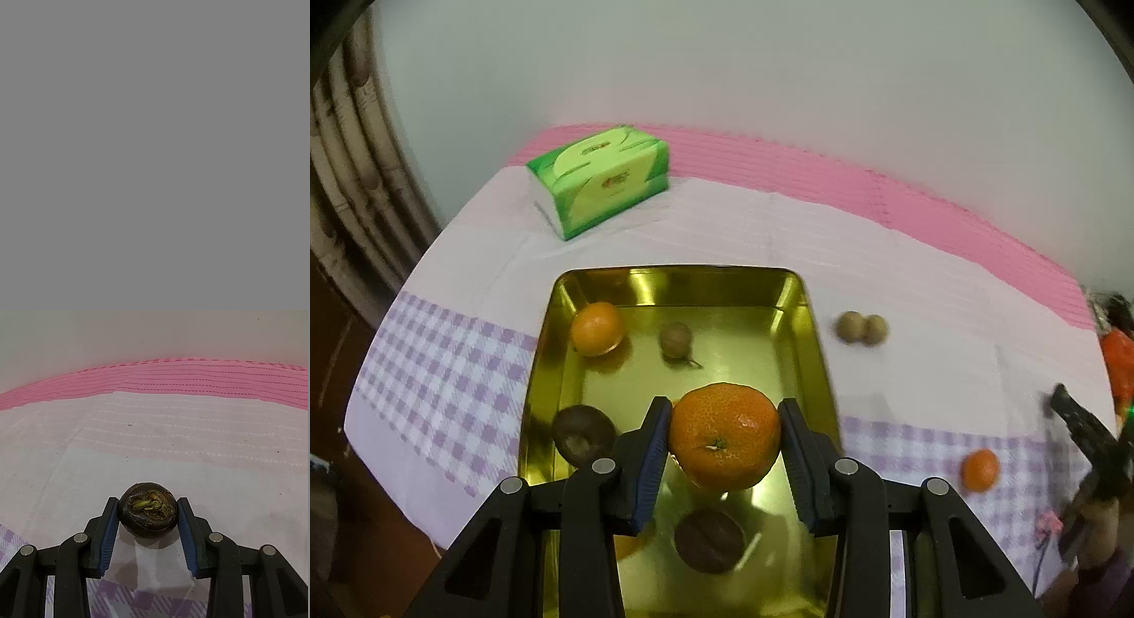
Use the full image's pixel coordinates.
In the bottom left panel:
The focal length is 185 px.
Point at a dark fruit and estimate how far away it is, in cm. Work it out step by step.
Pixel: (147, 513)
Edges: (118, 510), (177, 510)
Span in the image = 177 - 118 = 59 px
Actual span ≈ 3.5 cm
Depth = focal length * actual span / span in the image = 185 * 3.5 / 59 = 11.0 cm
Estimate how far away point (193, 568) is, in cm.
6.7
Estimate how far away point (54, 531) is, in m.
0.137
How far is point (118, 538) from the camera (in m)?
0.129
